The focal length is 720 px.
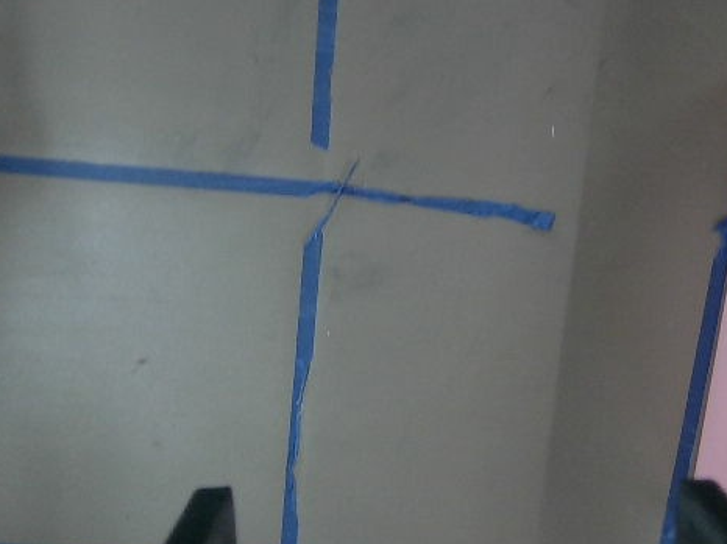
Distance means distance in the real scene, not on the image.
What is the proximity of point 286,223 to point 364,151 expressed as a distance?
5.9 cm

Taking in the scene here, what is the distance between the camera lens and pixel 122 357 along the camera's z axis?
422 mm

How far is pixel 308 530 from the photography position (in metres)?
0.449

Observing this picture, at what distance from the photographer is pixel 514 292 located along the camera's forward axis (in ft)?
1.363

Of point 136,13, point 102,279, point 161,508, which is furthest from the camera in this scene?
point 161,508

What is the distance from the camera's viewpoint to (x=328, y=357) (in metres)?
0.423

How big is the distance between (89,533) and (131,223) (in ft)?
0.630

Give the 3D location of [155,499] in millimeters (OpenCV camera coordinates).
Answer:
(-123, 135, 443)

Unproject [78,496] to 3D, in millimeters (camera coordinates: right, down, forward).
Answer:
(-168, 133, 442)

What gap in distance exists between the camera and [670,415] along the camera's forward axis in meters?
0.435

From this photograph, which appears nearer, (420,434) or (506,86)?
(506,86)

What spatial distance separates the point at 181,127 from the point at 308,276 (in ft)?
0.350

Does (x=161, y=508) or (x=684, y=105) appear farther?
(x=161, y=508)

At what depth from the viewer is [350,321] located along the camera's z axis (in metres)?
0.418

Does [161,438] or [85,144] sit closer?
[85,144]

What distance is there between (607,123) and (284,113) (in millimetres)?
178

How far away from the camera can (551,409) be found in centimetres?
43.3

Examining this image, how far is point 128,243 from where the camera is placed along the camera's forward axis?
40.6 centimetres

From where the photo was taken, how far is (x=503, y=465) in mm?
440

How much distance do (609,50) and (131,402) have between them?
0.334m

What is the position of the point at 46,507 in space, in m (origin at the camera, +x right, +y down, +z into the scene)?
(-0.188, 0.139, 0.443)

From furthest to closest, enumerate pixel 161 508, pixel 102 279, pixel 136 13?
pixel 161 508, pixel 102 279, pixel 136 13

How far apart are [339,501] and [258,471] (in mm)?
52
